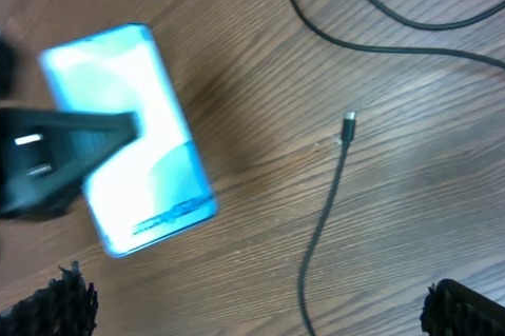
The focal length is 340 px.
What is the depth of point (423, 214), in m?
0.306
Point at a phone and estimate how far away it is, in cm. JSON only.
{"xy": [148, 191], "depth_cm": 23.4}
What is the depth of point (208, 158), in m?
0.395
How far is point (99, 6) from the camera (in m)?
0.442
